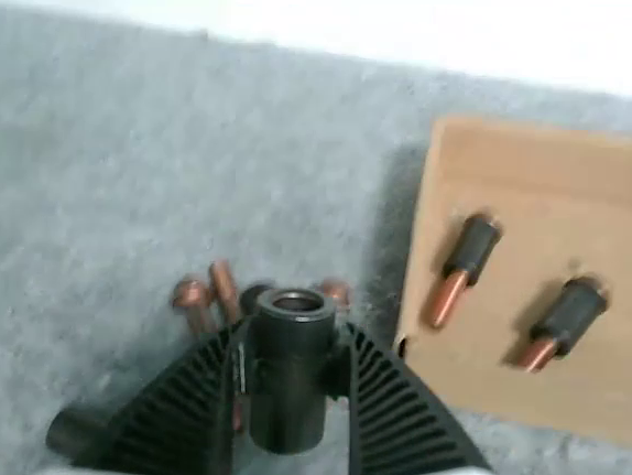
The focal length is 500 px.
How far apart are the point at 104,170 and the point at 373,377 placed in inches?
10.15

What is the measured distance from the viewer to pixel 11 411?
0.654 feet

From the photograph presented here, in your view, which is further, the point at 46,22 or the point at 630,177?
the point at 46,22

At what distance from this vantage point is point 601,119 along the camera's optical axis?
0.348 meters

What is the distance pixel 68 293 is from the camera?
240 mm

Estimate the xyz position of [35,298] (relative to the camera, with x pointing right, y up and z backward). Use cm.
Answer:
(-13.3, -2.9, -23.8)

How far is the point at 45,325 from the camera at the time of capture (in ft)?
0.745

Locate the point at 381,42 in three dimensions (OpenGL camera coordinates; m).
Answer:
(0.052, 0.155, -0.397)

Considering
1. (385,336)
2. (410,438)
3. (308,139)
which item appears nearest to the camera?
(410,438)

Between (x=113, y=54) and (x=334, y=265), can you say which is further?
(x=113, y=54)

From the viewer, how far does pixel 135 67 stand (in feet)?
1.300

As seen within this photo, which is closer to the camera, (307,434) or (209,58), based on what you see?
(307,434)

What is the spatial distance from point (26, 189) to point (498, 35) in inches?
13.24

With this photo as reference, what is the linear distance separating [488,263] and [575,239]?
5.3 centimetres

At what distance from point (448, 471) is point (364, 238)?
193mm

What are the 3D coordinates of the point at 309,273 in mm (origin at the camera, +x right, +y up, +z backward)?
(-3, -18, -249)

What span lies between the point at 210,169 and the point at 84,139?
9.2 cm

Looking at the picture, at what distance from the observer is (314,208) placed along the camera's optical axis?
0.283 m

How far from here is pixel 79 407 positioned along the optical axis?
0.657 feet

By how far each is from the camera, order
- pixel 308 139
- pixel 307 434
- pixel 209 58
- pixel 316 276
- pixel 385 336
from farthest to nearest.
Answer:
pixel 209 58 → pixel 308 139 → pixel 316 276 → pixel 385 336 → pixel 307 434

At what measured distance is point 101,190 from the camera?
29.2 centimetres

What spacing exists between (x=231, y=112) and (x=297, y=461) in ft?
0.800

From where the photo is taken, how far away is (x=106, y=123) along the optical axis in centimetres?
34.0
